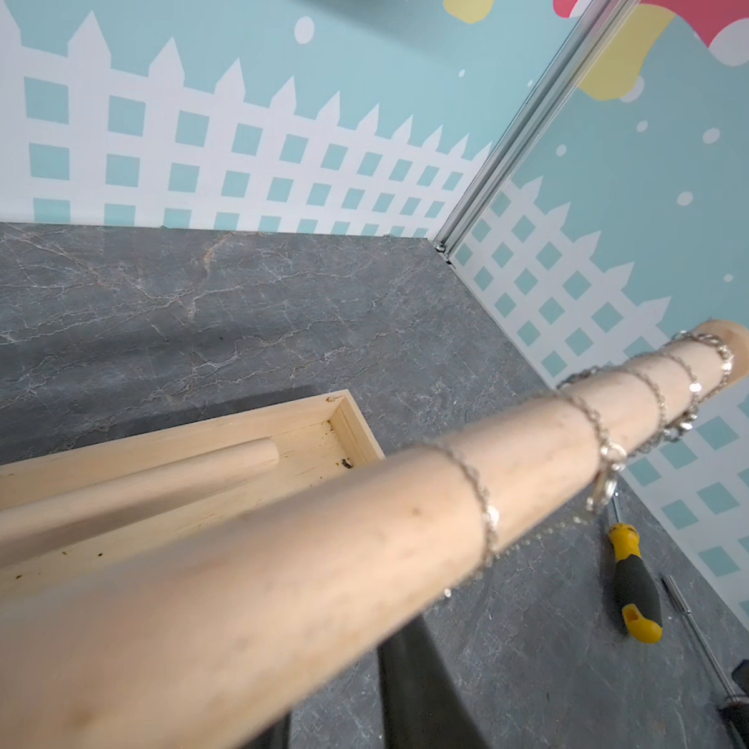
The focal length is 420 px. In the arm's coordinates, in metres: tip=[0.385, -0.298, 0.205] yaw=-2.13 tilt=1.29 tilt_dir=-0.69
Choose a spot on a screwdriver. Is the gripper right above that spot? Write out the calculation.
Screwdriver: at (636, 585)
Going straight down, the gripper lands at: (329, 600)
Gap right in the image ~ 0.383 m
Gap up in the image ~ 0.108 m
Image right, in the arm's axes = (cos(yaw), sin(yaw)) = (cos(-2.13), sin(-2.13)) = (-0.531, -0.848)
Image up, in the arm's axes = (-sin(yaw), cos(yaw)) = (0.848, -0.531)
Move = gap right * image right + gap up * image up = 0.383 * (-0.531, -0.848) + 0.108 * (0.848, -0.531) = (-0.112, -0.382) m
Target = tip + move = (0.385, -0.298) + (-0.112, -0.382) = (0.273, -0.680) m
Distance to move = sqrt((-0.112)**2 + (-0.382)**2) = 0.398 m
Lined up (within 0.02 m)? 0.398 >= 0.02, so no
